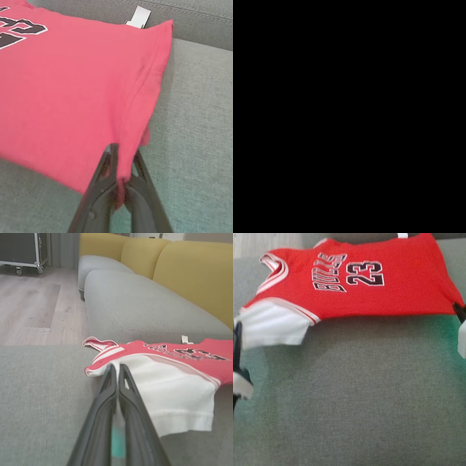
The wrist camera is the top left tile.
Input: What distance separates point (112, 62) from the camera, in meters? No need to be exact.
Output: 0.20 m
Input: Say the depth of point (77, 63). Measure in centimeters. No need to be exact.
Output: 20 cm
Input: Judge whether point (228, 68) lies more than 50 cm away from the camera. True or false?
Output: False
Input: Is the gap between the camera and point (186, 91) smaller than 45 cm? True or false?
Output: True
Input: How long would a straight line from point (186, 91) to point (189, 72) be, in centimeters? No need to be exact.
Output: 3 cm
